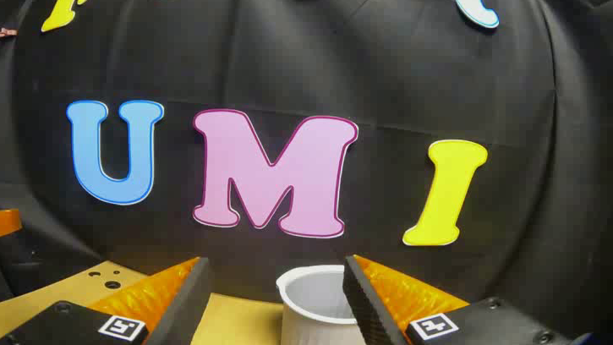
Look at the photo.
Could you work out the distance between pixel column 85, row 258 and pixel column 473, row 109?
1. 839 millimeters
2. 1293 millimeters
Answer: 2. 1293 millimeters
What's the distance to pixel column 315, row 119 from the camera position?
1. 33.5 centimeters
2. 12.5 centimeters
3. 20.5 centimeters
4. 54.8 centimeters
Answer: 4. 54.8 centimeters
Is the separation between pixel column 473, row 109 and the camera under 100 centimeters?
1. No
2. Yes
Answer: 2. Yes
